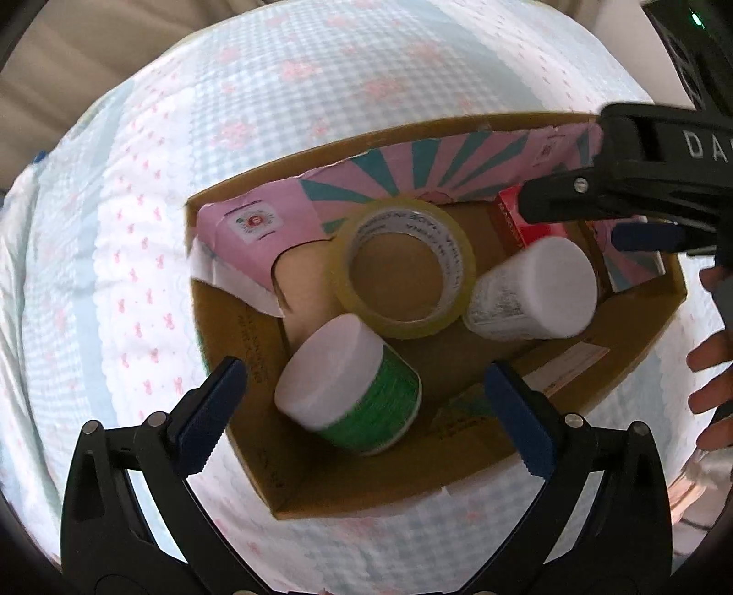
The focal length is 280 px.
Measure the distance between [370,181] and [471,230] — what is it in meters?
0.100

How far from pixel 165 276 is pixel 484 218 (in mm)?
297

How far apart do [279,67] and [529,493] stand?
1.862ft

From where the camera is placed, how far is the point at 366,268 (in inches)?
8.07

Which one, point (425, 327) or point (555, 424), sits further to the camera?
point (425, 327)

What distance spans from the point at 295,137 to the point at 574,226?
0.297 meters

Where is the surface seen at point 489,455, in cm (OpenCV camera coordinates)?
(5.2, 7.1, 9.5)

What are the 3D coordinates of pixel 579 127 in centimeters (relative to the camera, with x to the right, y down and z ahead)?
(16.9, -12.5, 14.7)

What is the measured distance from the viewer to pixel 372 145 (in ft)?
0.462

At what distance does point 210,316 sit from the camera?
0.122m

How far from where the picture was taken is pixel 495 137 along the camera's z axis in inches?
5.88

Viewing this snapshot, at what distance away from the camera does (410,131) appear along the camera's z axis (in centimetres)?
13.9

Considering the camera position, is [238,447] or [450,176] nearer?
[238,447]

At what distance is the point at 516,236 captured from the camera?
197 millimetres

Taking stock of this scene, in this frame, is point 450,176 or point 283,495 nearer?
point 283,495

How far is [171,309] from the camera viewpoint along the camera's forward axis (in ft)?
0.697

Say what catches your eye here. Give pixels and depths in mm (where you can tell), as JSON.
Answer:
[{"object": "white lid", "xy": [352, 393]}, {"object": "white bottle", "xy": [536, 293]}, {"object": "cardboard box", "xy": [650, 311]}, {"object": "red box", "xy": [526, 224]}, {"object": "tape roll", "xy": [403, 265], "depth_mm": 206}]

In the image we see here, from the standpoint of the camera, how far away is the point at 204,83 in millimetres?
301
